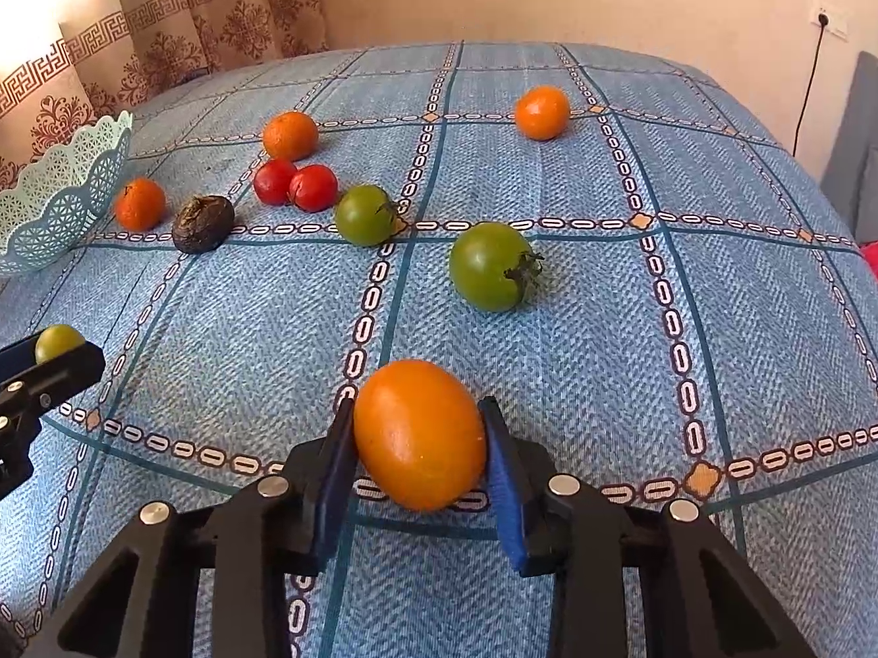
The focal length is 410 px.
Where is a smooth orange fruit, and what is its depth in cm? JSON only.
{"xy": [416, 419], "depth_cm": 9.8}
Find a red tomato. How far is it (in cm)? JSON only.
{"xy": [314, 187], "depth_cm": 21.1}
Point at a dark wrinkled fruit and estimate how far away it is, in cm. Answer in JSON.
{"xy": [204, 220], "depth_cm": 20.4}
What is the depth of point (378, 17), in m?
0.934
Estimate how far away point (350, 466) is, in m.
0.096
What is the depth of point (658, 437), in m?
0.116
